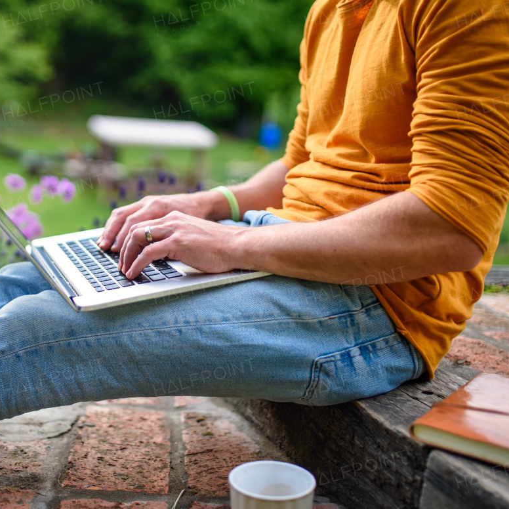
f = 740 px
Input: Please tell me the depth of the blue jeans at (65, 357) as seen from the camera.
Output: 72.7 cm.
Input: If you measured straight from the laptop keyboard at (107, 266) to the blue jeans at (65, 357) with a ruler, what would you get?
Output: 12.7 cm.
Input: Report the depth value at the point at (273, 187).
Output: 99.2 cm.
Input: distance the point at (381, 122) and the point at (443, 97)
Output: 8.7 cm.
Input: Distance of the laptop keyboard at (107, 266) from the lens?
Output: 81.0 cm.
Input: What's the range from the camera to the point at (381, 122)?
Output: 73.9 cm.
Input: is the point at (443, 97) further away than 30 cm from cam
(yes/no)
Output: Yes.
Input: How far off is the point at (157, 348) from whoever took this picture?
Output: 72.3 cm.
